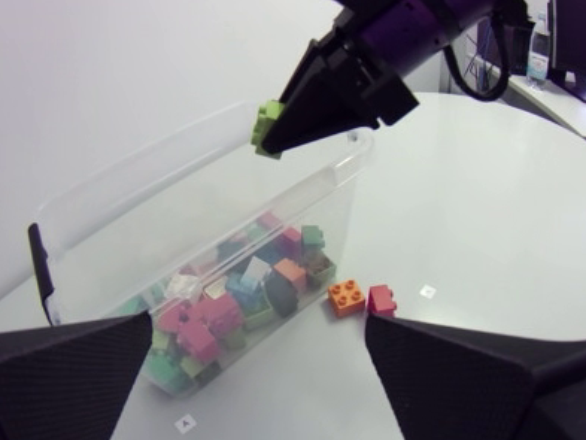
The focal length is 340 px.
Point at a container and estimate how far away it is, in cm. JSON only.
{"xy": [197, 231], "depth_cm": 40.5}
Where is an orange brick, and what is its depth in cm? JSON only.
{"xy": [346, 296], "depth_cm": 34.2}
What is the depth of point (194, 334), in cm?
25.2
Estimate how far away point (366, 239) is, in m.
0.426
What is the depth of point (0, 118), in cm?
36.1
